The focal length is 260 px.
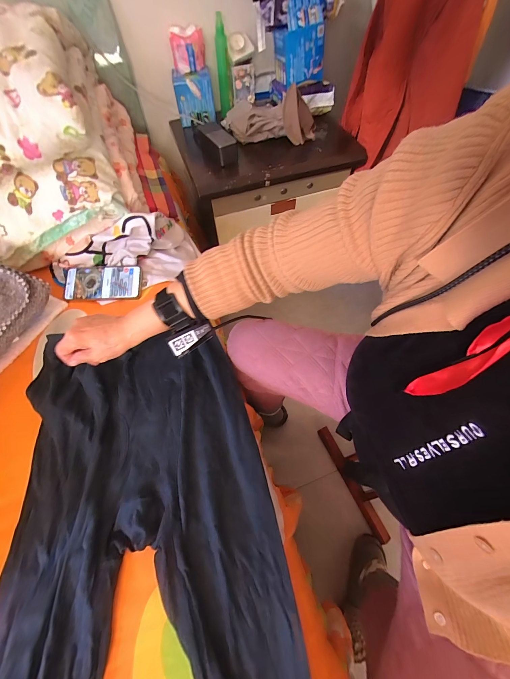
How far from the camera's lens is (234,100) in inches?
34.41

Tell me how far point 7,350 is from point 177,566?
47.9cm

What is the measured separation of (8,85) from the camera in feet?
1.369

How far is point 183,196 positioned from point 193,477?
2.909 feet

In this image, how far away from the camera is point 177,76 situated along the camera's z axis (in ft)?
2.468

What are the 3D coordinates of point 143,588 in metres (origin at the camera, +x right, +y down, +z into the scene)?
(-0.139, 0.310, 0.324)

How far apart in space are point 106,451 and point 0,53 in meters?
0.652

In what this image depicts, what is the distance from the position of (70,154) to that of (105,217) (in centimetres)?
11.2

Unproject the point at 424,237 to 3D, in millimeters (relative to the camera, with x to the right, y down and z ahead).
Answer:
(122, -74, 188)

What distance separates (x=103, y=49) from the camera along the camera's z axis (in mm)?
708

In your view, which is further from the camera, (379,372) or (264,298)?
(264,298)

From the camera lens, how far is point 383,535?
2.320 feet

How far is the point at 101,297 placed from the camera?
57.3 centimetres

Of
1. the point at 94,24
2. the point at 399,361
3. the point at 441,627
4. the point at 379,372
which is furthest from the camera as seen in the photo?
the point at 94,24

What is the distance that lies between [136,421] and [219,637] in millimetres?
281

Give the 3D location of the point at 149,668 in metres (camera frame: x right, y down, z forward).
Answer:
(-0.119, 0.372, 0.295)

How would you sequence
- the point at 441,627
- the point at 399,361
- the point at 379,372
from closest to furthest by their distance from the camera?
the point at 399,361, the point at 379,372, the point at 441,627

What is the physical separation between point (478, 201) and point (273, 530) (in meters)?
0.413

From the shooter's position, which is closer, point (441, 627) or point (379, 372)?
point (379, 372)

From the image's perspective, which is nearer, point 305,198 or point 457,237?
point 457,237

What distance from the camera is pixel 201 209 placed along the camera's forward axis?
3.109ft

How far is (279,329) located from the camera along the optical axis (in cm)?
48.2

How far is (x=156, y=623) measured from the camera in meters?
0.310
